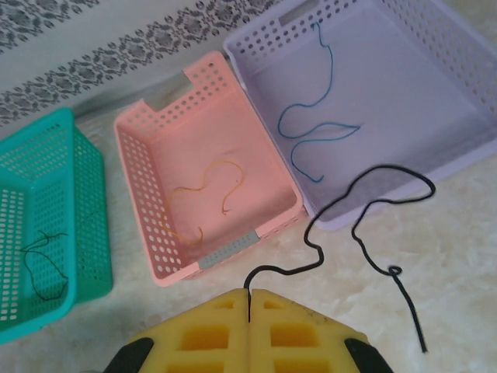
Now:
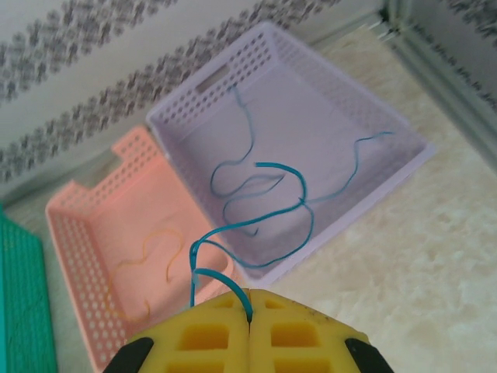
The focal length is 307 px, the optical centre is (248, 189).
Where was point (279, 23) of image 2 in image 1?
out of view
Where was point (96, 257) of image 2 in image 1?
[155, 178]
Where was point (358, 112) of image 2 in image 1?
[462, 66]
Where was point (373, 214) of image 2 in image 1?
[453, 180]
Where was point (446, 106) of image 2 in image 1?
out of view
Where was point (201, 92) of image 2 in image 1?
[283, 24]
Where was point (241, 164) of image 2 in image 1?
[314, 108]
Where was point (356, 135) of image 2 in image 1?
[451, 94]
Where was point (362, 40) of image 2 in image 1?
out of view
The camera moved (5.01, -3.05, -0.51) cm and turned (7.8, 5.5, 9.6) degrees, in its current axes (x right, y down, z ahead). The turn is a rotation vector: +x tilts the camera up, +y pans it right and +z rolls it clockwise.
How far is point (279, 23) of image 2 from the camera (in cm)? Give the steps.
Match in image 1: out of view, so can't triangulate
Estimated depth ~ 51.9 cm
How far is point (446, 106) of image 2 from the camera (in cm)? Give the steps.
Match in image 1: out of view, so can't triangulate
Estimated depth ~ 43.8 cm
